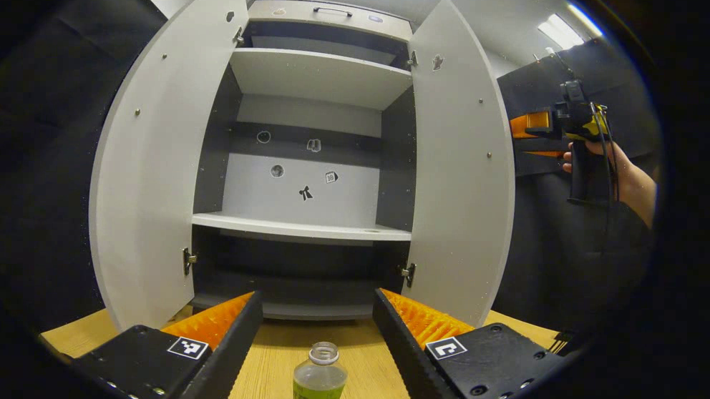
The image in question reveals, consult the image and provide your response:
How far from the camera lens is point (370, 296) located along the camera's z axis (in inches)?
21.69

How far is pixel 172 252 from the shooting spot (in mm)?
269

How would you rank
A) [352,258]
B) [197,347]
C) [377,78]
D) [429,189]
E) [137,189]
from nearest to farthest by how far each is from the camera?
[197,347] < [137,189] < [429,189] < [377,78] < [352,258]

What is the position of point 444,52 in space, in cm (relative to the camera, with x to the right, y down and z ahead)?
(19.8, -33.4, 35.4)

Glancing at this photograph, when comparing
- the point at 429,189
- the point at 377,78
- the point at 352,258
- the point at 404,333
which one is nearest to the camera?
the point at 404,333

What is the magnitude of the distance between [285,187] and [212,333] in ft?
1.960

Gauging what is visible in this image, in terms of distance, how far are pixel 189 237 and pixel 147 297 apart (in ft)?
0.586

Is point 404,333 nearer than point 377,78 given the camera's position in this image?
Yes

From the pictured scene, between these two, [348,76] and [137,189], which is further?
[348,76]

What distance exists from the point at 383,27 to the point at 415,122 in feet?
1.115

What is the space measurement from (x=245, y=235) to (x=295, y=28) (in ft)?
2.245

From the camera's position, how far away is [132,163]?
0.154 meters

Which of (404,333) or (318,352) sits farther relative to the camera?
(318,352)

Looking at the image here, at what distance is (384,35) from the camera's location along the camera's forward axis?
1.561 feet

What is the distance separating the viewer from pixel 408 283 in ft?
1.481

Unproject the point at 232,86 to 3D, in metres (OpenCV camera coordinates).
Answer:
(-0.314, -0.342, 0.483)

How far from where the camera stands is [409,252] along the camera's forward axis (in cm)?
47.9

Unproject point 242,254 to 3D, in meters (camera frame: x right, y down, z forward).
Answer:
(-0.321, 0.185, 0.602)

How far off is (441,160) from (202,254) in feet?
1.760

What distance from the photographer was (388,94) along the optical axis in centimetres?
60.0

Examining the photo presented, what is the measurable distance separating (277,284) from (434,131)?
553mm

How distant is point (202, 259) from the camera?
41.8cm

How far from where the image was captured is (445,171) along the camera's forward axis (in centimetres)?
39.0
